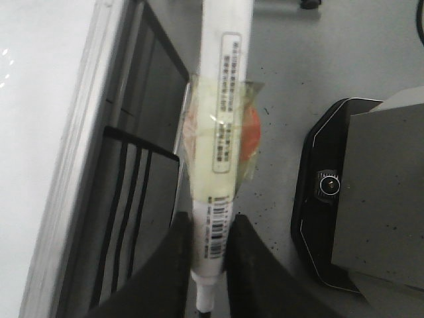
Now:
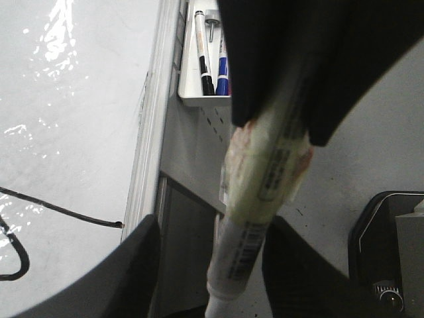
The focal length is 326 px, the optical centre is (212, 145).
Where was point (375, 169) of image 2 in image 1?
[344, 79]
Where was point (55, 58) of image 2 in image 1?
out of view
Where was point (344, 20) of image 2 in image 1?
moved
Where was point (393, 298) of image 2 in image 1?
[332, 181]
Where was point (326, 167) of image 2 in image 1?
[298, 72]
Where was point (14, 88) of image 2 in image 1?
out of view
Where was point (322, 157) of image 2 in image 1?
[297, 62]
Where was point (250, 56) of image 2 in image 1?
moved
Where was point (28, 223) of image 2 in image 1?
out of view
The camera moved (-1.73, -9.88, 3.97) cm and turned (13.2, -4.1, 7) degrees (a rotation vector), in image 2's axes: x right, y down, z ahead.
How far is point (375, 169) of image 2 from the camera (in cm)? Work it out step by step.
Match in image 1: (344, 79)
Lens distortion: small
Without the rotation = (344, 79) rotated by (-13.2, 4.1, -7) degrees = (364, 137)
Disparity in y = 137 - 169 = -32 px
Pixels from centre = 137 - 145 = -8 px
Depth = (focal length * move down - pixels from centre * move ahead) / disparity = (326 * (-9.88) - (-8) * 3.97) / (-32) = (-3220.88 - (-31.76)) / (-32) = -3189.12 / (-32) = 99.7 cm
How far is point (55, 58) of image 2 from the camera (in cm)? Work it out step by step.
Match in image 1: out of view, so can't triangulate
Estimated depth: about 22.7 cm
